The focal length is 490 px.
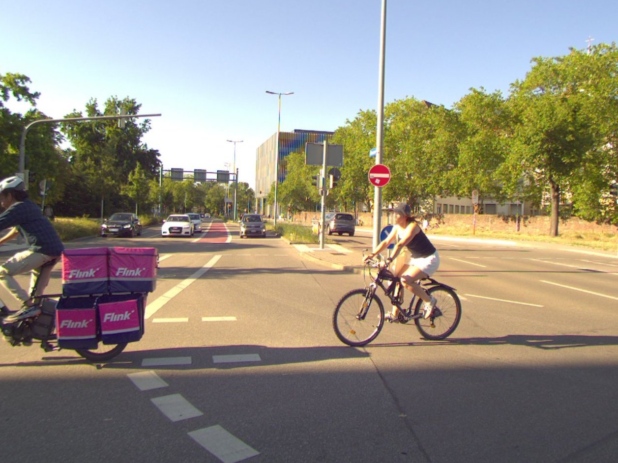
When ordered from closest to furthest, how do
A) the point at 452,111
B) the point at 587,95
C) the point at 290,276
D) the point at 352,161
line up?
the point at 290,276
the point at 587,95
the point at 452,111
the point at 352,161

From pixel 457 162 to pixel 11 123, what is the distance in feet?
163

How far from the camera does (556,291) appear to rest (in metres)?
9.96

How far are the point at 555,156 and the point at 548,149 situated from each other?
138 centimetres

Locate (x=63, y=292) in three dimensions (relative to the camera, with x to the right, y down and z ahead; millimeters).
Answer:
(-2538, 606, 4848)

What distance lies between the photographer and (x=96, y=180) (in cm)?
3296

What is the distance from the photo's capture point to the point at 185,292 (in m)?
8.98

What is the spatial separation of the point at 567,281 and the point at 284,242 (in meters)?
14.3

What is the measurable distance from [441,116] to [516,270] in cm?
4977

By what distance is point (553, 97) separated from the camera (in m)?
39.1

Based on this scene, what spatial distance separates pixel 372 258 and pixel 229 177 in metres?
65.1

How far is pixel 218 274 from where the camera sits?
11.7 m

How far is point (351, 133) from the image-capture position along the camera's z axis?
76887mm

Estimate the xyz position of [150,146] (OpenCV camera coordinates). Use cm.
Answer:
(-2540, -1302, 7554)

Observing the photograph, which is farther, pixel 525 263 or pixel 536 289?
pixel 525 263

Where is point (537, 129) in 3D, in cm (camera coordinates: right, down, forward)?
(1560, -676, 3505)

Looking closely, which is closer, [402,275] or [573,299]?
[402,275]

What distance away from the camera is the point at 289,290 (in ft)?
31.1

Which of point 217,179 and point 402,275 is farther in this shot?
point 217,179

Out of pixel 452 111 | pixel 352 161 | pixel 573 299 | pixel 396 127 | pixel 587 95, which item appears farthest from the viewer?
pixel 352 161

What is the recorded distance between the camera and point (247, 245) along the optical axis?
22.3m

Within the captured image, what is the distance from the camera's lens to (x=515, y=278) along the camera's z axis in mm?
12078

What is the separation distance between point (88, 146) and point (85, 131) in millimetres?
3207
